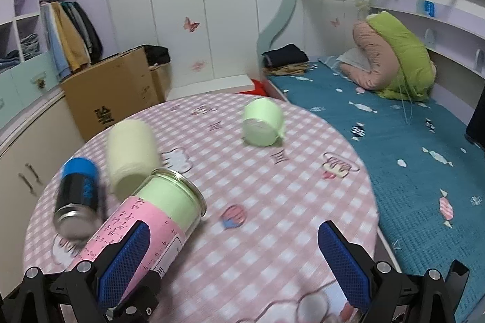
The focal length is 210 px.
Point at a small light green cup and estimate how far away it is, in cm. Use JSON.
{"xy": [263, 116], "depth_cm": 28.2}
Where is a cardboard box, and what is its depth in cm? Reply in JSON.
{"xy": [112, 89], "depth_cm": 89.9}
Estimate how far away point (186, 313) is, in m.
0.142
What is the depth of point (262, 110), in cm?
28.6
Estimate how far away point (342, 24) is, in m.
1.394
